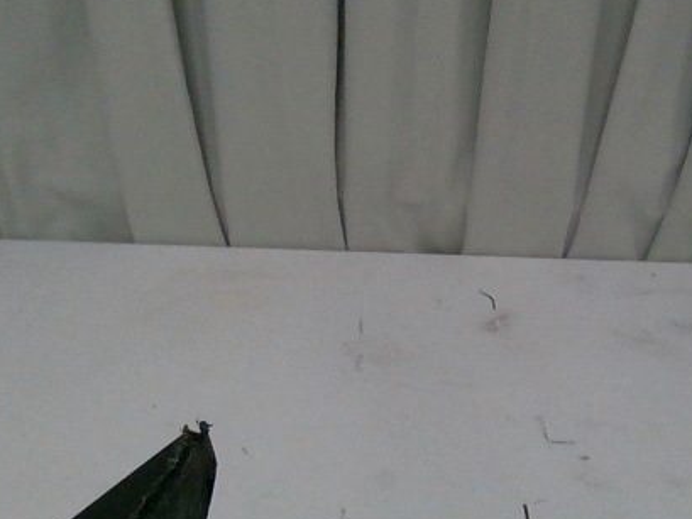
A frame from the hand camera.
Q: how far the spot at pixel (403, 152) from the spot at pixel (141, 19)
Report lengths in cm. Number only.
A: 24.6
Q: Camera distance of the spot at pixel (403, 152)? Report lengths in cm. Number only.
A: 63.6
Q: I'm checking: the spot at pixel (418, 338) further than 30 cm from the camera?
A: yes
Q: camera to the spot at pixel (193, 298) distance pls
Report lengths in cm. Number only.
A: 63.4
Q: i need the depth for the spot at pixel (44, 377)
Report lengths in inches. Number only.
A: 21.2
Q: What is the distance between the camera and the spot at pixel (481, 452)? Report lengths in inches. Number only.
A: 17.7
